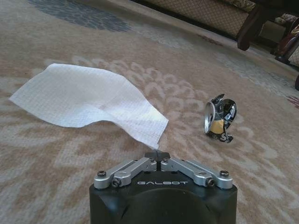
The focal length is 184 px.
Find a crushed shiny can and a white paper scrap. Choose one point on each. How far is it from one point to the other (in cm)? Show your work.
Crushed shiny can: at (219, 117), depth ≈ 27.2 cm
White paper scrap: at (94, 95), depth ≈ 25.6 cm
Gap in the image plane ≈ 18.5 cm
Depth gap = 27.2 - 25.6 = 1.6 cm
Straight-line distance = √(gap in the image plane² + depth gap²) = √(18.5² + 1.6²) = 18.6 cm
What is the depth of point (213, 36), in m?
1.48
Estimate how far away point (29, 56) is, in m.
0.32
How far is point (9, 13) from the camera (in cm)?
45.0
